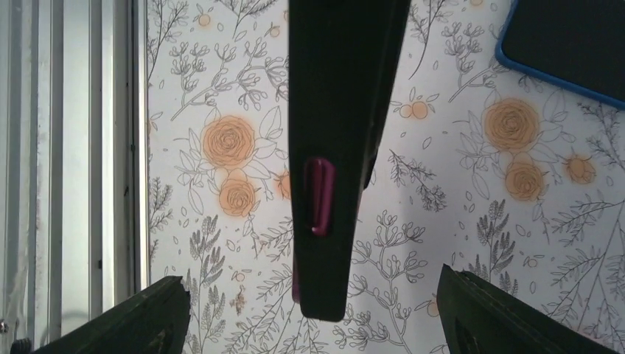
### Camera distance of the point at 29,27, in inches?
Approximately 9.4 inches.

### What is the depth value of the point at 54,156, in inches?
9.2 inches, roughly.

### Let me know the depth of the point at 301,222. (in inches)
2.4 inches from the camera.

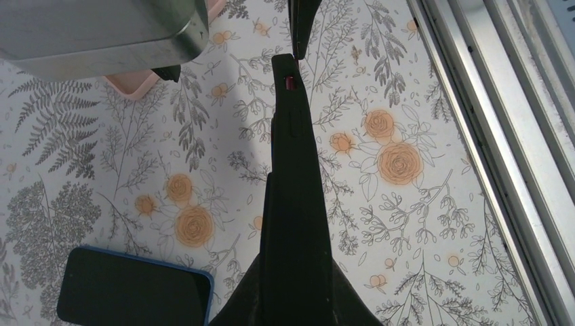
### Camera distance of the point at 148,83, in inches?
Approximately 11.8 inches.

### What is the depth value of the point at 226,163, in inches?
11.3 inches, roughly.

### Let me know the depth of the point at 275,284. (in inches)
2.7 inches from the camera.

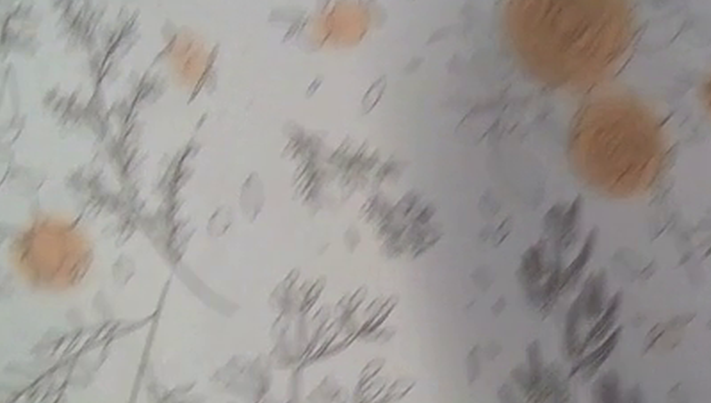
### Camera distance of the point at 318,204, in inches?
Approximately 8.9 inches.

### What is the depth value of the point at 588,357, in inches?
7.9 inches, roughly.

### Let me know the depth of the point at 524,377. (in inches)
8.0 inches from the camera.

